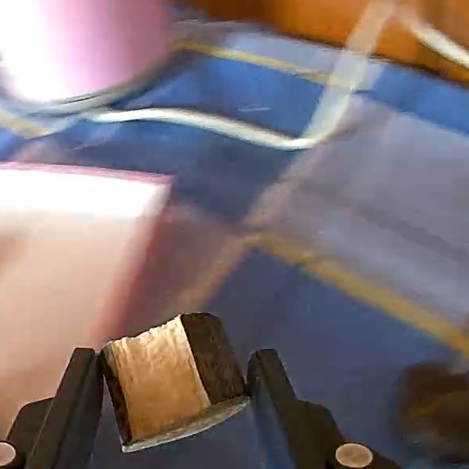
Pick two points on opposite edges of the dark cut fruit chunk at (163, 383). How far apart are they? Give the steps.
Physical size ≈ 3.1 cm
Opposite edges: (113, 402), (235, 357)
Size in pixels = √((235 − 113)² + (402 − 357)²) = 130 px
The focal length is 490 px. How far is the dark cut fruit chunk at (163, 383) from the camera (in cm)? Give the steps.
Distance = focal length × physical size / size in pixels = 490 × 3.1 / 130 = 11.7 cm
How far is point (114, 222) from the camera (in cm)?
27.3
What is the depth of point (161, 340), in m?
0.114
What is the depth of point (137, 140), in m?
0.325
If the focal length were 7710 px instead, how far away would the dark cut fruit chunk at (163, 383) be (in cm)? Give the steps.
Distance = focal length × physical size / size in pixels = 7710 × 3.1 / 130 = 183.9 cm
